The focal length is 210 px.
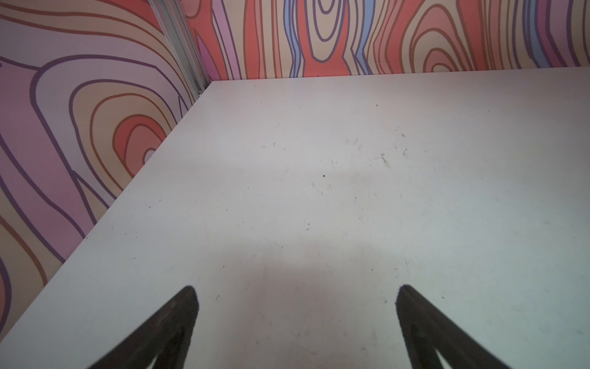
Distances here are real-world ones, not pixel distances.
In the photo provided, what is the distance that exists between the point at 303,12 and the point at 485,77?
314mm

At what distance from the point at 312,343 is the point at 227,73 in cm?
47.2

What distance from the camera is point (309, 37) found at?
381 millimetres

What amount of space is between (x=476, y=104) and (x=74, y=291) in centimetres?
49.1

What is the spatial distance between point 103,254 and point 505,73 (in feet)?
1.913

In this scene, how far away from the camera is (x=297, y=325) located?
146 millimetres

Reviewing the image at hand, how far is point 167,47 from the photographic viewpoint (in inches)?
14.92

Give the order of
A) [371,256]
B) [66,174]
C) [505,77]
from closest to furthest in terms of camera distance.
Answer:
[371,256]
[66,174]
[505,77]

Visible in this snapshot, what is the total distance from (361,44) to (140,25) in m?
0.370

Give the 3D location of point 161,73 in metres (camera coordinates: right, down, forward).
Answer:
(-0.244, -0.182, 0.370)

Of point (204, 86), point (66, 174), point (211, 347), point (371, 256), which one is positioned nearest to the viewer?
point (211, 347)

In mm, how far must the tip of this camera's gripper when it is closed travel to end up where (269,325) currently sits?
72

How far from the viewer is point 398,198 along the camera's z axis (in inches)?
7.95

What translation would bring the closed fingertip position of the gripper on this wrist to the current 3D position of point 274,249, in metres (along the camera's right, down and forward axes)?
(-0.019, 0.005, 0.088)

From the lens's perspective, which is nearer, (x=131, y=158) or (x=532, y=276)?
(x=532, y=276)

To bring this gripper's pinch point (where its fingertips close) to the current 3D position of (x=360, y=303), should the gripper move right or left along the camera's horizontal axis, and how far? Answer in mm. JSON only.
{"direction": "right", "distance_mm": 47}

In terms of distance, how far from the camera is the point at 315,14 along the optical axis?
1.169ft

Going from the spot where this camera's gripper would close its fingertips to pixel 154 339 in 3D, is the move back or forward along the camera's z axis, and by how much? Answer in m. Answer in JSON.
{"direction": "back", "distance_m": 0.026}

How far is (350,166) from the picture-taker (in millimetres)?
236

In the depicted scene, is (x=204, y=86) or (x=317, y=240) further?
(x=204, y=86)

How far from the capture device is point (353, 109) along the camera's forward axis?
30.8 cm

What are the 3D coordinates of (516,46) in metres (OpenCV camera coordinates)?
(0.366, -0.211, 0.343)

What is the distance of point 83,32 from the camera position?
25.7cm

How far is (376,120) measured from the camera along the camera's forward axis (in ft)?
0.933

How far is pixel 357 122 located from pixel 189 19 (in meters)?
0.371

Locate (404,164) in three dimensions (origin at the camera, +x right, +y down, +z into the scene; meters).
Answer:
(0.119, -0.017, 0.229)

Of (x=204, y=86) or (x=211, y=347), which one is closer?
(x=211, y=347)
